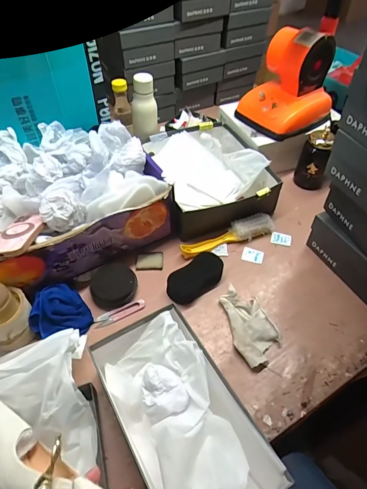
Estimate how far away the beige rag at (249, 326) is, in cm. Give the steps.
Opposite edges: (220, 296), (268, 364)
True size ≈ 15.7 cm
Size in pixels = √((268 - 220)² + (364 - 296)²) = 83 px
Focal length ≈ 330 px
Depth = focal length · true size / size in pixels = 330 · 15.7 / 83 = 62.4 cm
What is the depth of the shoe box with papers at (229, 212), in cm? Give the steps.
Opposite edges: (214, 122), (214, 233)
True size ≈ 28.5 cm
Size in pixels = 233 - 122 = 111 px
Depth = focal length · true size / size in pixels = 330 · 28.5 / 111 = 84.7 cm
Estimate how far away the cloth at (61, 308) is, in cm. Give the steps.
Opposite edges: (29, 318), (93, 318)
True size ≈ 12.1 cm
Size in pixels = 93 - 29 = 64 px
Depth = focal length · true size / size in pixels = 330 · 12.1 / 64 = 62.4 cm
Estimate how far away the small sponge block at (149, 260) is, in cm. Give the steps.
Opposite edges: (135, 261), (163, 261)
True size ≈ 6.1 cm
Size in pixels = 163 - 135 = 28 px
Depth = focal length · true size / size in pixels = 330 · 6.1 / 28 = 71.9 cm
